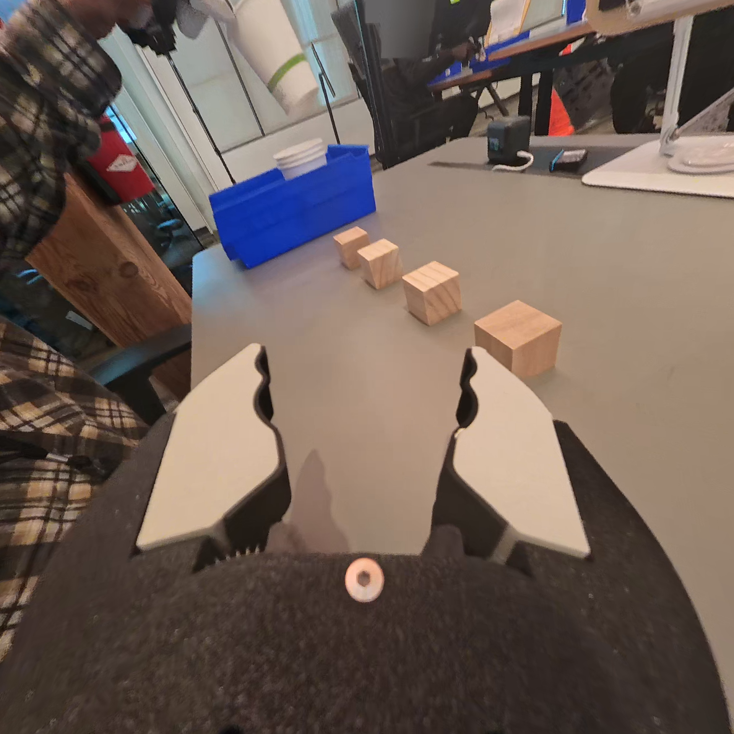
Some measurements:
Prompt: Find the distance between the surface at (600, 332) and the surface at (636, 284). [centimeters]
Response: About 7.0 cm.

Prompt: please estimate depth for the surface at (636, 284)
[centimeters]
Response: About 25.8 cm.

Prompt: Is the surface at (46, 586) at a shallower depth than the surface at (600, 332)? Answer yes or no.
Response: Yes.

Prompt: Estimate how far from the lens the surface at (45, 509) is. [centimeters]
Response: About 24.5 cm.

